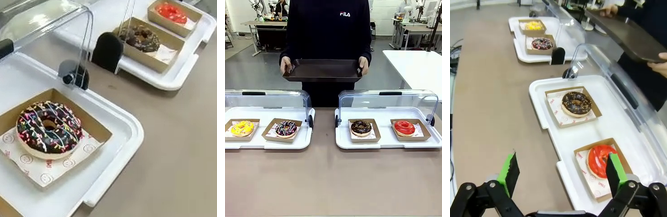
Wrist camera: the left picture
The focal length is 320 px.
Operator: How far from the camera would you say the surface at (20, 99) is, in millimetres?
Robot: about 514 millimetres
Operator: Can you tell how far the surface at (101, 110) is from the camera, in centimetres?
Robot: about 52.0 centimetres
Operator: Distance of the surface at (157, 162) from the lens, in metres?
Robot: about 0.502 metres
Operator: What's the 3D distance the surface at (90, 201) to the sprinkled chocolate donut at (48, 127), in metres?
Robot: about 0.130 metres
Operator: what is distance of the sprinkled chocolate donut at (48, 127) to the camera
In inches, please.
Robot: about 18.1 inches
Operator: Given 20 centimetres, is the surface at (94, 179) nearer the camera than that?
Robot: no
